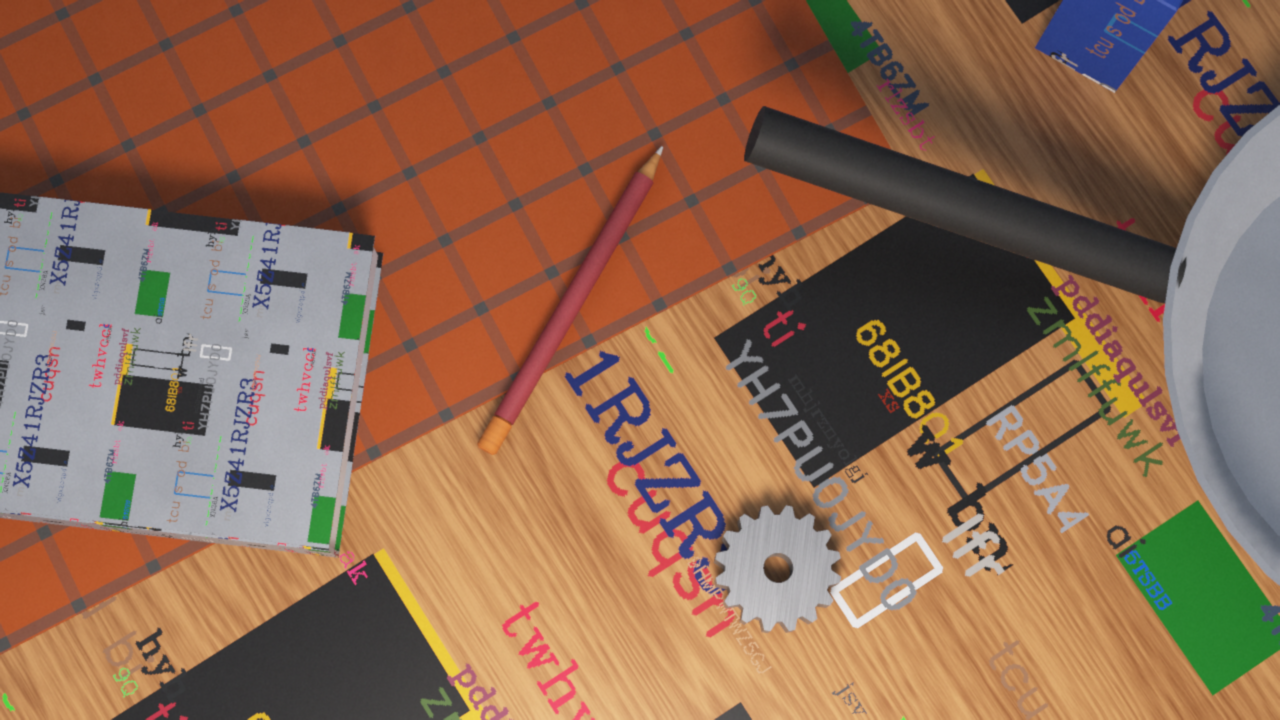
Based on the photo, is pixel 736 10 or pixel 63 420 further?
pixel 736 10

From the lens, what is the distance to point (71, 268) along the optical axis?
0.739 meters

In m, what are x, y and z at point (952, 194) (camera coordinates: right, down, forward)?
(0.116, -0.062, 0.713)

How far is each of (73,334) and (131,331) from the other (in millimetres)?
22

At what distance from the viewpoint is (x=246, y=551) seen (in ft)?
2.447

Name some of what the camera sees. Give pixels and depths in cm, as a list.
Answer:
- gear (788, 547): 73.3 cm

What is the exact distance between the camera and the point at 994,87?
785 mm

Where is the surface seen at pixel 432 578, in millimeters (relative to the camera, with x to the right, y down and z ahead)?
(-81, 85, 745)

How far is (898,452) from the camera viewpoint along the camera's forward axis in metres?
0.756

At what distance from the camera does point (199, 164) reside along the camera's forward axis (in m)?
0.776

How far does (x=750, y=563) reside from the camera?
73.1cm

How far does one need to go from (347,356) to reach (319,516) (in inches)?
2.44

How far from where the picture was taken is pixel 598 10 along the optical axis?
790mm

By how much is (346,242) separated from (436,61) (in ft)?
0.306

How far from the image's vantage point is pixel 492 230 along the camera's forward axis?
771 mm

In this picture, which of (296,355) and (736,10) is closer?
(296,355)

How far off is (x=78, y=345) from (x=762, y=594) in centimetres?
27.8
